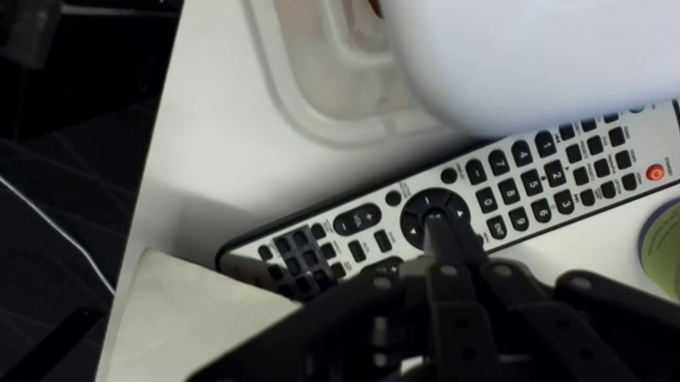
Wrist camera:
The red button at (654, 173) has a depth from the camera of 0.197 m.
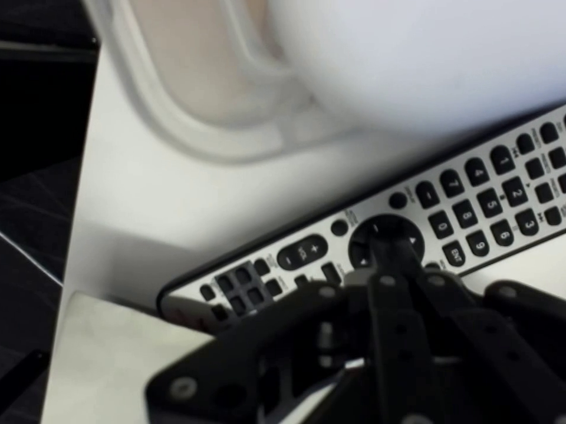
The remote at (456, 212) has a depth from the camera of 0.170 m.
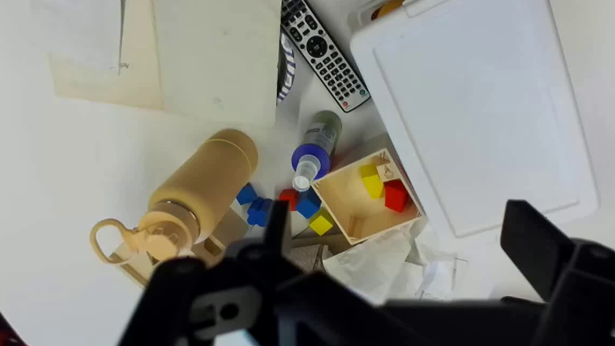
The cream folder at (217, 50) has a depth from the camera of 0.562 m.
